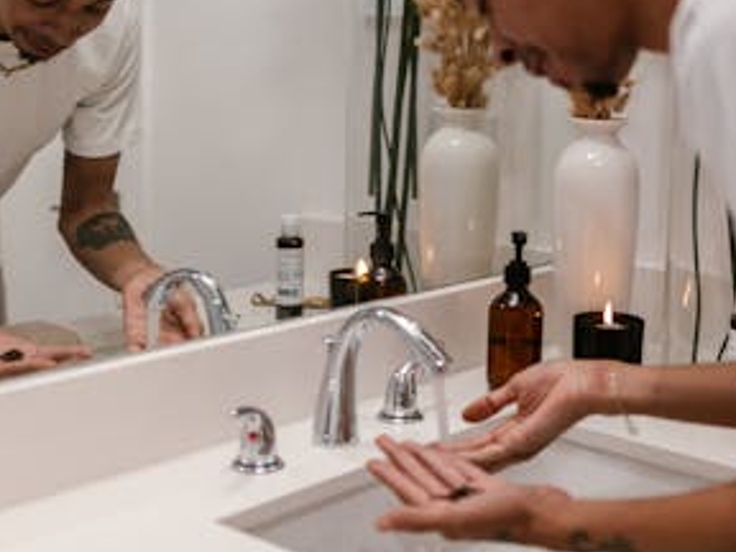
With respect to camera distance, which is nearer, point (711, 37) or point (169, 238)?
point (711, 37)

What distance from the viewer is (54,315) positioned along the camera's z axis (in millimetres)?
1246

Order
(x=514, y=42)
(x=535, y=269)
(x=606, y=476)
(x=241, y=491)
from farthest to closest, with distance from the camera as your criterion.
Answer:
1. (x=535, y=269)
2. (x=606, y=476)
3. (x=241, y=491)
4. (x=514, y=42)

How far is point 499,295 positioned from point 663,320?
0.29m

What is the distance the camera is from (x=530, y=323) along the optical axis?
5.09 feet

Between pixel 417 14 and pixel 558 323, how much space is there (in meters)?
0.45

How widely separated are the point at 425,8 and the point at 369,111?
6.1 inches

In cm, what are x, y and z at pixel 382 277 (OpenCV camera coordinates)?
(2, 0, 161)

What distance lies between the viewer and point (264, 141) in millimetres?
1474

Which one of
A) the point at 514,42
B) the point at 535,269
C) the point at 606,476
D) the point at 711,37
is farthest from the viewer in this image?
the point at 535,269

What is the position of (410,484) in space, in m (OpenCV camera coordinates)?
(0.04, 0.17, 1.03)

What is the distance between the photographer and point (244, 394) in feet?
4.40

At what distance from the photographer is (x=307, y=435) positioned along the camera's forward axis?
1.36 meters

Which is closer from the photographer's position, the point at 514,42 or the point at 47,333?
the point at 514,42

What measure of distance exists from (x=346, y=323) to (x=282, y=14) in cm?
42

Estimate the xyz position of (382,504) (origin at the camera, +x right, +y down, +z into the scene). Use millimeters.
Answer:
(16, 229, 1295)

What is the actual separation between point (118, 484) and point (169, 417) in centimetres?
9

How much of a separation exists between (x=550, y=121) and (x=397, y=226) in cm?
32

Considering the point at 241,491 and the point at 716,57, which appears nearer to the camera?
the point at 716,57

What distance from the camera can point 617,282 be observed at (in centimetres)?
161

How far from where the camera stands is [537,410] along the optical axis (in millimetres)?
1187

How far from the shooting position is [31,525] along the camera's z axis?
44.0 inches

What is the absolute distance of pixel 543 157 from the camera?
181cm
